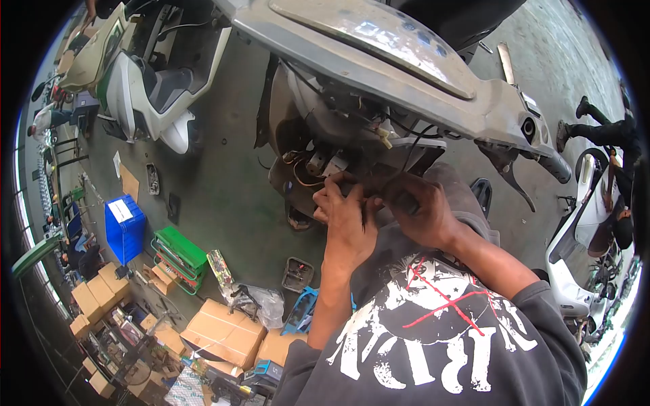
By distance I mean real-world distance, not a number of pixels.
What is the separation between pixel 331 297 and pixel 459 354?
20.7 cm

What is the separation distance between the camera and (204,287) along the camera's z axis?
5.178 ft

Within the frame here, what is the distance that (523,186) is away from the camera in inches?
42.96

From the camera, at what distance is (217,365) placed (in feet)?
3.96

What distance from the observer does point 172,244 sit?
4.375 feet

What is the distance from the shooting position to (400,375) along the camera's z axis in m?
0.15

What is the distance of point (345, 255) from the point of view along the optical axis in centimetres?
28.8

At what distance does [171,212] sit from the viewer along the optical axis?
1457mm

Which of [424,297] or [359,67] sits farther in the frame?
[424,297]

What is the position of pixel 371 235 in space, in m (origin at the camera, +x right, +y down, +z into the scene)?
(0.061, 0.036, 0.288)

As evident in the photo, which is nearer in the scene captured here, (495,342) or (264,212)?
(495,342)

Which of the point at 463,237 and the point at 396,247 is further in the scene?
the point at 396,247

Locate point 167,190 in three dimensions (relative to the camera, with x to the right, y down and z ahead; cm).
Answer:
(-138.7, -16.7, 141.4)

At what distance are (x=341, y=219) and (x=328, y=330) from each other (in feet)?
0.65

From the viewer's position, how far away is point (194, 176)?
4.392 feet

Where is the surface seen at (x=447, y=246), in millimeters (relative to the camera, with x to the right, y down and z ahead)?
(169, 53, 260)

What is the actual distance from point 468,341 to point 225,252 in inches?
62.85

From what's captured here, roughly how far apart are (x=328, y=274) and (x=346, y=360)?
0.434 feet

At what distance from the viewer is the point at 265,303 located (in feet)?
4.50

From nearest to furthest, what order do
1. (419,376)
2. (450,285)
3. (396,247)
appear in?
(419,376) < (450,285) < (396,247)

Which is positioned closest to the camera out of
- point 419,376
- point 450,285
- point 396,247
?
point 419,376

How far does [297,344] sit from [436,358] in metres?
0.29

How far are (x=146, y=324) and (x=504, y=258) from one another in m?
3.49
